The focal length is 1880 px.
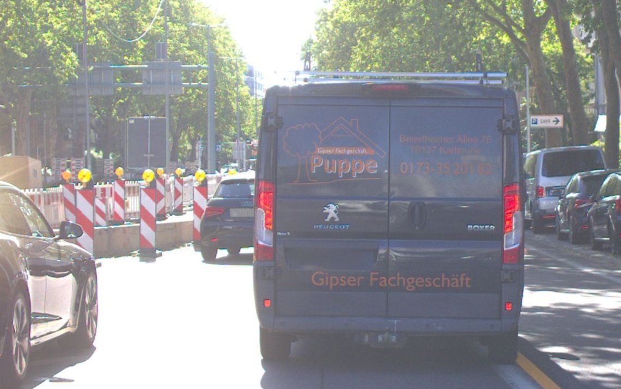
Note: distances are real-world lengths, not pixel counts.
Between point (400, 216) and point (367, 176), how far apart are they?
0.37 m

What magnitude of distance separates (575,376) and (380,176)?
2200 mm

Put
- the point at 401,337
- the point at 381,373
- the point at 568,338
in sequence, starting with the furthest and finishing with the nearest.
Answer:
1. the point at 568,338
2. the point at 381,373
3. the point at 401,337

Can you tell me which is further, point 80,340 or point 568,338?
point 568,338

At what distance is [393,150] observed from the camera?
44.2 ft

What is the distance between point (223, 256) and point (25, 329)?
18.2m

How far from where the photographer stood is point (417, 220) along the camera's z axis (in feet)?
44.1

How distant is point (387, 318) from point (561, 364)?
2066mm

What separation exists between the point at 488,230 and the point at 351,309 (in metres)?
1.14

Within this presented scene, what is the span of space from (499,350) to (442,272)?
42.9 inches

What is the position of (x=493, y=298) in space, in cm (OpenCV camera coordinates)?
(131, 74, 1342)

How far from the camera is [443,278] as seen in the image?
44.3 ft

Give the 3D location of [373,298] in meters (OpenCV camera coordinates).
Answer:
(0.46, 0.74, 13.50)

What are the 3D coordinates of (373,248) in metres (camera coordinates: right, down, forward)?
(0.45, 0.39, 13.50)

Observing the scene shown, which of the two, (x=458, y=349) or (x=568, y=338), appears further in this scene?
(x=568, y=338)

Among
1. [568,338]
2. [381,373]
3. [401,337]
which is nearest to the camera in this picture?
[401,337]

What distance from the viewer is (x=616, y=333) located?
17696 mm

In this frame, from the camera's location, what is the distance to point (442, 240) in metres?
13.5

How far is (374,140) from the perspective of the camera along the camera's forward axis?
13481mm

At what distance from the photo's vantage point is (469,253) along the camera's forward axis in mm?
13454

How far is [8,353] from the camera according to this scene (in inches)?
475

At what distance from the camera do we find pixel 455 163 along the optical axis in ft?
44.2
